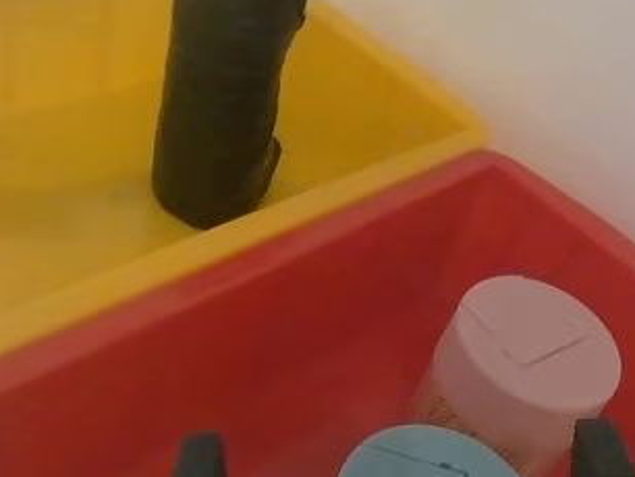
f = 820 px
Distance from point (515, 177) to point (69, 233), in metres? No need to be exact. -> 0.18 m
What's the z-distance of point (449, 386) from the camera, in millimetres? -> 218 mm
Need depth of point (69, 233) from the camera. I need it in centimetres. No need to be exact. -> 33 cm
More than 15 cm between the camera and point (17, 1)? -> yes
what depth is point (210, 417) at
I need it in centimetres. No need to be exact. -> 27 cm
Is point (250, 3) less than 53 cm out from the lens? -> yes
